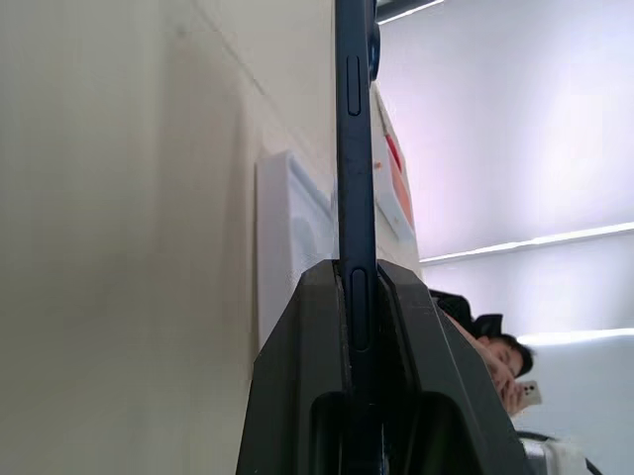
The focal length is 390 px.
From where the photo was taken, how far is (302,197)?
0.282 meters

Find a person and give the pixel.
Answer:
(494, 356)

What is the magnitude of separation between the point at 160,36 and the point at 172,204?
7.9 centimetres

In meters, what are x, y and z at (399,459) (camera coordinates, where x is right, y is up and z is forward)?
(0.014, -0.036, 0.063)

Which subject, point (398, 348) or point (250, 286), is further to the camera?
point (250, 286)

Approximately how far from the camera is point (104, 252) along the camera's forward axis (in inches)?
4.85

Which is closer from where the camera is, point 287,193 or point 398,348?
point 398,348

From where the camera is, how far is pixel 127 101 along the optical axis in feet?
0.473

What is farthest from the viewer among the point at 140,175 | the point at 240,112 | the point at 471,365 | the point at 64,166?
the point at 240,112

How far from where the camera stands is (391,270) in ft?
0.283

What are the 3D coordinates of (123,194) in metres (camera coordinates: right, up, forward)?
(-0.067, 0.016, 0.134)

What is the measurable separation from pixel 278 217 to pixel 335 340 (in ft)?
0.600

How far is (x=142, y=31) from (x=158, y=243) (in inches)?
3.59

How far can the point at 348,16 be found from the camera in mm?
99

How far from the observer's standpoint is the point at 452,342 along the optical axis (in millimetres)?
67

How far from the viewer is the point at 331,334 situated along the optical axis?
6.5 cm

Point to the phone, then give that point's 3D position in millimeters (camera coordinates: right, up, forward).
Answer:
(355, 148), at (9, 22, 92)

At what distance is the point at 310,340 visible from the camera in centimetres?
6.4

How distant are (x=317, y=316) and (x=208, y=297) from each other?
110 mm
